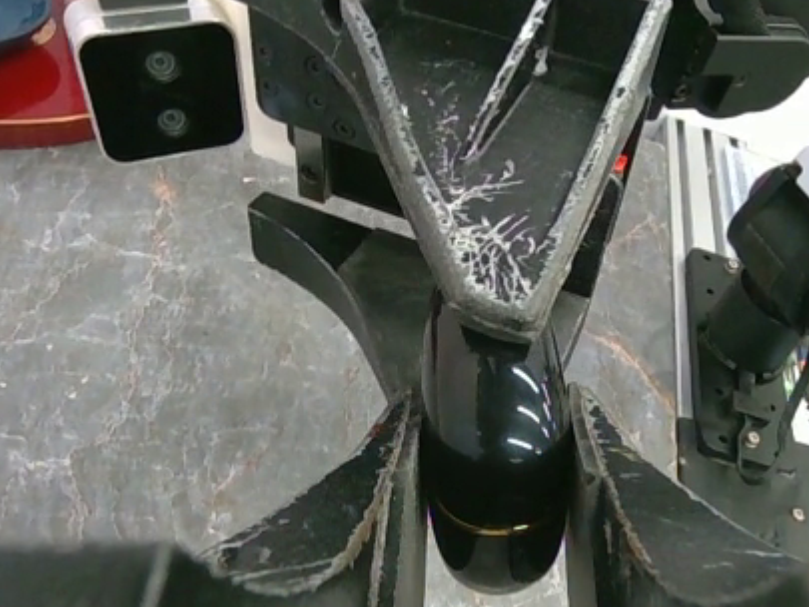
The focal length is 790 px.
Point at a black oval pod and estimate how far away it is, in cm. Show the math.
Pixel: (496, 450)
Endpoints: (420, 444), (572, 444)
Apparent size = 572 - 420 = 152 px
True size ≈ 2.3 cm
Depth = focal length · true size / apparent size = 790 · 2.3 / 152 = 12.0 cm
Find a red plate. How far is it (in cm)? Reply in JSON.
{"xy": [22, 100], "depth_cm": 52.4}
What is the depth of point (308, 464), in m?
0.417
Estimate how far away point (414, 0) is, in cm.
16.9
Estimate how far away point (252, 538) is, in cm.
8.0
